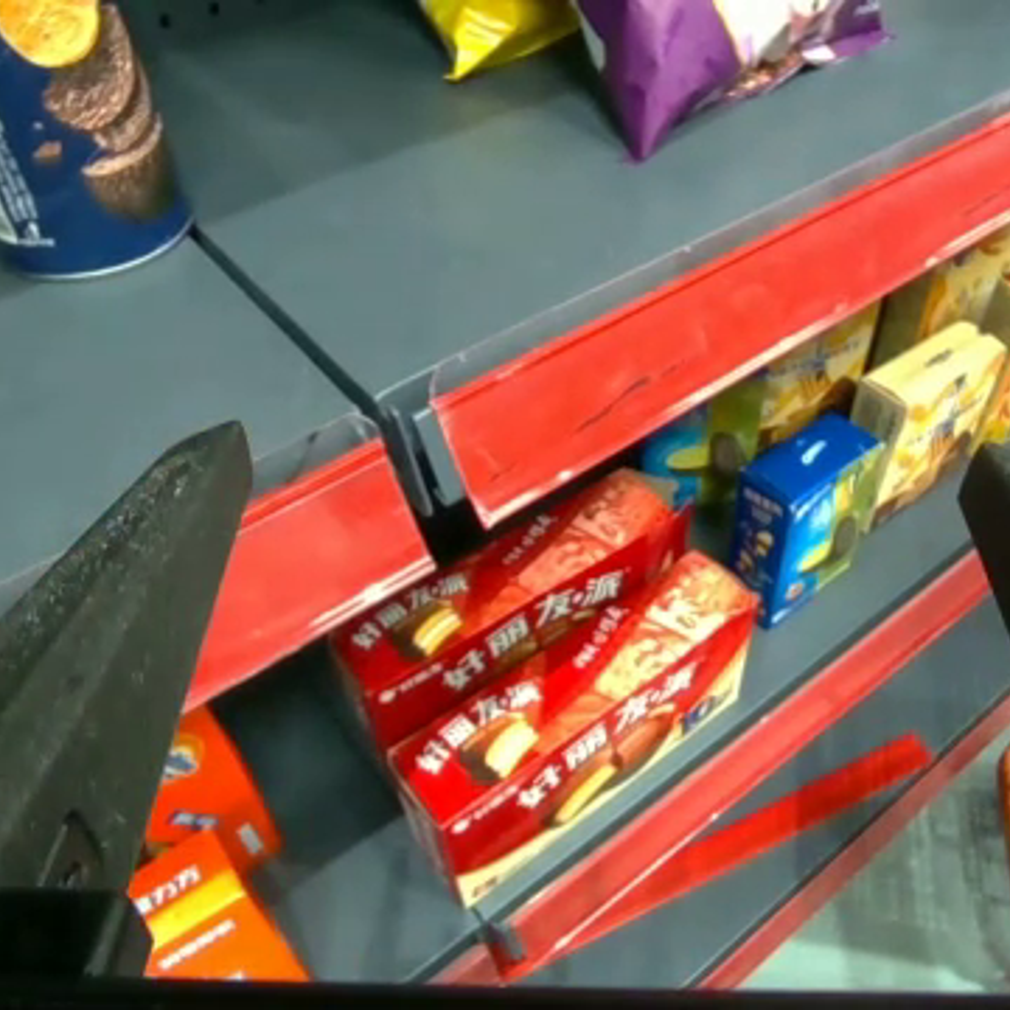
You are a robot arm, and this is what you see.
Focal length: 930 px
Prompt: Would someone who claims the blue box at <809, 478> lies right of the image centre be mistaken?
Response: No

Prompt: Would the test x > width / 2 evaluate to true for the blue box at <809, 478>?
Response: Yes

